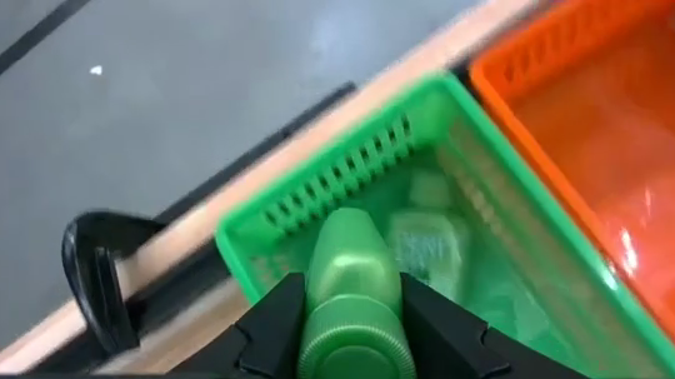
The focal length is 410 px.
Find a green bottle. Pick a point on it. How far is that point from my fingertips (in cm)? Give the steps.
Where the fingertips would meet: at (349, 300), depth ≈ 11.0 cm
Green bottle: at (356, 375), depth ≈ 7.1 cm
Ahead = object depth − fingertip depth = 7.1 − 11.0 = -3.9 cm
Right of the fingertips ≈ -0.2 cm
Down from the fingertips ≈ 0.7 cm
Straight-line distance = √(ahead² + right² + down²) = √((-3.9)² + (-0.2)² + 0.7²) = 4.0 cm
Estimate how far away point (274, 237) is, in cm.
19.8
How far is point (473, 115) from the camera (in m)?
0.150
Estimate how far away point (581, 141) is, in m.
0.189
